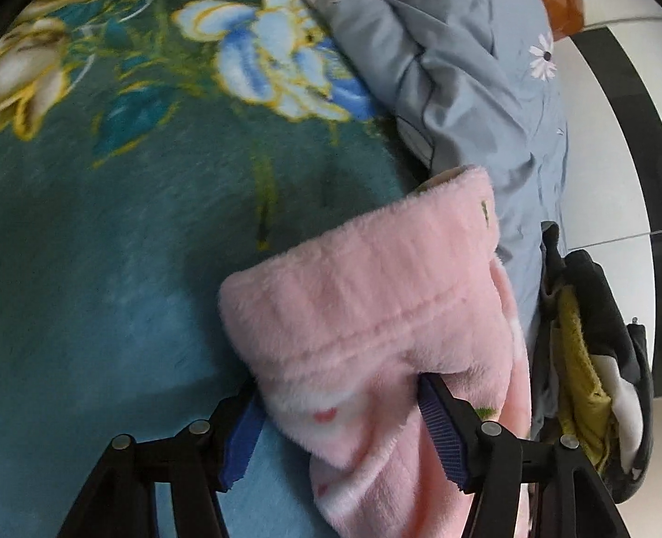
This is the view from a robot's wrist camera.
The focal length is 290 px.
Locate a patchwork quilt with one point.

not in view

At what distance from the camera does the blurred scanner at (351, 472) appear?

no blurred scanner in this image

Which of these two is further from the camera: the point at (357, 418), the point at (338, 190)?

the point at (338, 190)

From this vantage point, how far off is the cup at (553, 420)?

no cup visible

